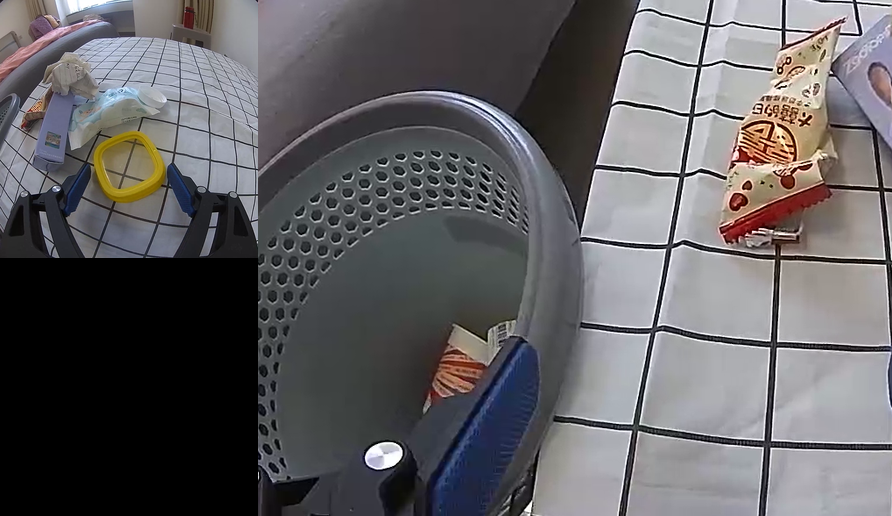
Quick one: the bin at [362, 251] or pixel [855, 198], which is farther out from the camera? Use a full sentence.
Between pixel [855, 198] and the bin at [362, 251], the one lying at greater depth is the bin at [362, 251].

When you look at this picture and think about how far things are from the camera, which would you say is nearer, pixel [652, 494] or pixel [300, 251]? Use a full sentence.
Measured from the camera, the closer of pixel [652, 494] and pixel [300, 251] is pixel [652, 494].

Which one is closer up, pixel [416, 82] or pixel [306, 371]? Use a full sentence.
The nearer to the camera, of pixel [416, 82] and pixel [306, 371], is pixel [306, 371].

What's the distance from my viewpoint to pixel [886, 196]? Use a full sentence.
From where the picture was taken, pixel [886, 196] is about 210 mm away.

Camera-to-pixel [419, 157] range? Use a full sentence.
As far as I can tell, pixel [419, 157] is 333 mm from the camera.

